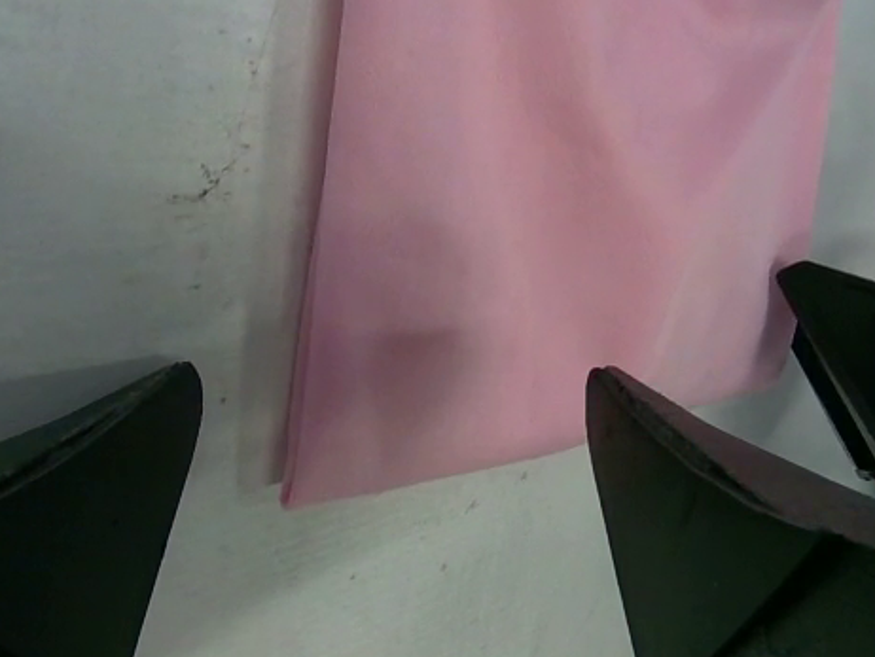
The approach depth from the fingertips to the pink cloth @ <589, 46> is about 9.1 cm.
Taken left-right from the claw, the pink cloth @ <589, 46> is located 4.9 cm right.
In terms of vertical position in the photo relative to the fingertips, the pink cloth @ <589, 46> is further up.
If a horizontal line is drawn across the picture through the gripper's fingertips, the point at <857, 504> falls below it.
